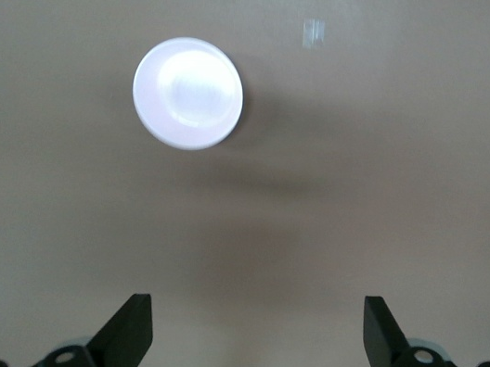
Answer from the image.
Grasp planning: width of the pink bowl at pixel (x=187, y=94), in metres? Roughly is fine.
Answer:
0.12 meters
Quick one: depth of the pink bowl at pixel (x=187, y=94), in metres? Roughly is fine.
Answer:
0.43 meters
